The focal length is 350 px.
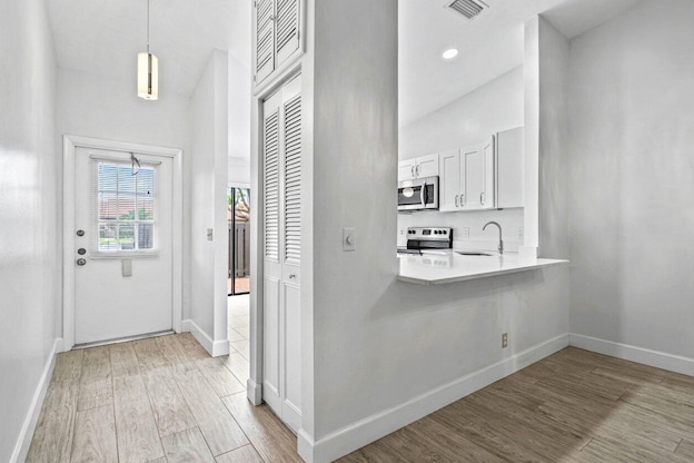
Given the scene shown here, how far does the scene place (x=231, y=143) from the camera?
587 cm

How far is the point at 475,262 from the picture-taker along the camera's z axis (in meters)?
2.60

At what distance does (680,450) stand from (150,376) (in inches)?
132

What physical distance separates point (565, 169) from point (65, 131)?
15.7ft

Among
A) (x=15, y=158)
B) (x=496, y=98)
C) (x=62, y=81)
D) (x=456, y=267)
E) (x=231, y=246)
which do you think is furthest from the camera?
(x=231, y=246)

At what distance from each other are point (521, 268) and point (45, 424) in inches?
118

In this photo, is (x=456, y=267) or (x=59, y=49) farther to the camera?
(x=59, y=49)

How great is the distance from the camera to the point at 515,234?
12.6ft

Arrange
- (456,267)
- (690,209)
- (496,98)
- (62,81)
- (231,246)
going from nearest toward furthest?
(456,267) → (690,209) → (62,81) → (496,98) → (231,246)

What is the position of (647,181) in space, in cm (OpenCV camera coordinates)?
(251, -41, 293)

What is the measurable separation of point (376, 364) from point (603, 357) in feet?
8.14

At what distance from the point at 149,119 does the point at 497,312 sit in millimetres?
3834

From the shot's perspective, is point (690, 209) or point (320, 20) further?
point (690, 209)

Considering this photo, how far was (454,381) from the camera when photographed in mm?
2273

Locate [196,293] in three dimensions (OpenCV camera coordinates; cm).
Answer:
(-161, 66, 371)

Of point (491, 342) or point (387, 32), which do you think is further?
point (491, 342)

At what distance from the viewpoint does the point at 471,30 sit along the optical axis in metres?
3.15

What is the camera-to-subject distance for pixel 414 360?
203 cm

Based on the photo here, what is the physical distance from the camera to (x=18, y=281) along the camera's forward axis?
5.54 feet

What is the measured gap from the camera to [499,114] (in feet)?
13.1

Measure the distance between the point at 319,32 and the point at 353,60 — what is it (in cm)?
21

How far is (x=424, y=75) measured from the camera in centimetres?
382

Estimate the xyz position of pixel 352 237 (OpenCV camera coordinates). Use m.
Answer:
(0.02, 0.03, 1.77)
